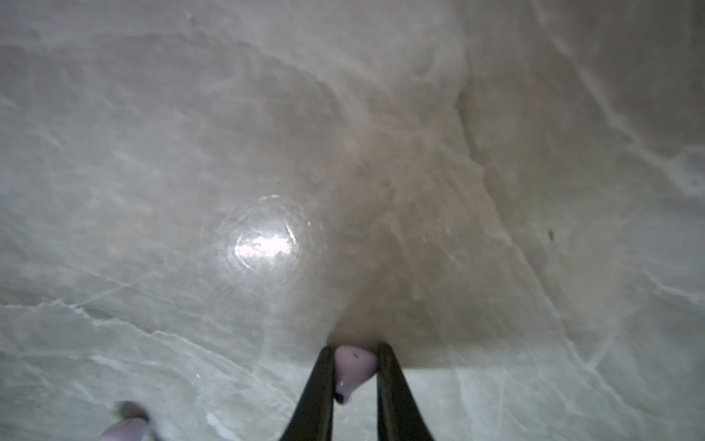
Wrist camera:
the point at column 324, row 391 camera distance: 7.4 centimeters
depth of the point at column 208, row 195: 7.5 centimeters
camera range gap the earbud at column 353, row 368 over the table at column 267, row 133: 2.1 centimeters
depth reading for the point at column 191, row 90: 6.5 centimeters
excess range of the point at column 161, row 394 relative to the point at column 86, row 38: 4.9 centimeters
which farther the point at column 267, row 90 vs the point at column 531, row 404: The point at column 531, row 404
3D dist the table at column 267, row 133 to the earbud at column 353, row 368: 7.8 centimeters
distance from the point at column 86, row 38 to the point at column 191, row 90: 2.6 centimeters
